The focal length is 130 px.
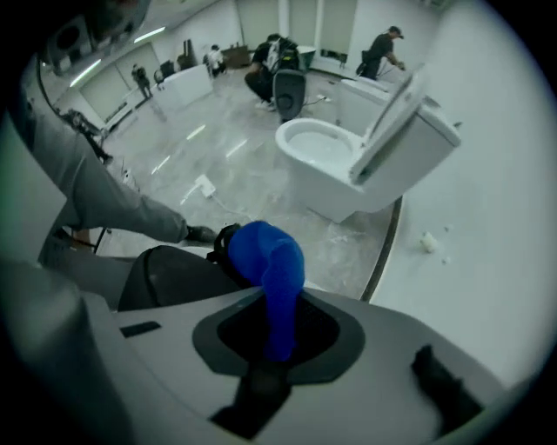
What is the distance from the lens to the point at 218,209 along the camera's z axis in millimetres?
871

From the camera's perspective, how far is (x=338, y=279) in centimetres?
71.9

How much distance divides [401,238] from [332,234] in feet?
1.526

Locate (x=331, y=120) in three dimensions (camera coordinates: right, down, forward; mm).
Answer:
(606, -1201, 1252)

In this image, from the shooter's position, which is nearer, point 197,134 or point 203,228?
point 203,228

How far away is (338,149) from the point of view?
59.0 centimetres

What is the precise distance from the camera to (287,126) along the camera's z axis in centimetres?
58.2

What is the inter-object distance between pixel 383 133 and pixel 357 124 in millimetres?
1170

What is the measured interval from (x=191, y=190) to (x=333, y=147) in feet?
3.482

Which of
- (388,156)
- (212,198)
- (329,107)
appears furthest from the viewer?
(329,107)

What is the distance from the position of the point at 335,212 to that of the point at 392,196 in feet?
1.111

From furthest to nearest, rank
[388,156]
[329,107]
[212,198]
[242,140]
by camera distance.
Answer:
1. [329,107]
2. [242,140]
3. [212,198]
4. [388,156]

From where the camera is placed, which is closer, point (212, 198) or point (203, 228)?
point (203, 228)

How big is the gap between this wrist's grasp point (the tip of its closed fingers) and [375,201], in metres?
0.545

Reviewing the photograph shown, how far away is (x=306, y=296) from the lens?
8.3cm

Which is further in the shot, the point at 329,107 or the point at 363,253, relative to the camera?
the point at 329,107

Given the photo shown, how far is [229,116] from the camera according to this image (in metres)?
1.301

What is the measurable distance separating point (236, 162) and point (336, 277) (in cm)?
113.3

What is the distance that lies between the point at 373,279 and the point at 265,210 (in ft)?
2.712

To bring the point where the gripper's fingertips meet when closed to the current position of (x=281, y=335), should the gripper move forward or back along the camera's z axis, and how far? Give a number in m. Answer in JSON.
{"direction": "back", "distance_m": 0.022}

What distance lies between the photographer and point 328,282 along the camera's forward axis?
71.7 cm

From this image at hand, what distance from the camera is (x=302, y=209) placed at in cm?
86.1

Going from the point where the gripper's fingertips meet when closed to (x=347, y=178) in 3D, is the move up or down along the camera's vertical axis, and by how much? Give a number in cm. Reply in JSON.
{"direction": "up", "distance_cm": 22.4}

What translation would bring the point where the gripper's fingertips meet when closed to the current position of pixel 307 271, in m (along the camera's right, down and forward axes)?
(0.174, 0.234, 0.632)

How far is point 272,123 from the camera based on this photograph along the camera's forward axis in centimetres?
120.3

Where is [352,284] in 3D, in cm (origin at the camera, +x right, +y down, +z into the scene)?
(44.7, 38.0, 70.6)

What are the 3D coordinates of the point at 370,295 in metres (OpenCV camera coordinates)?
(0.543, 0.438, 0.635)
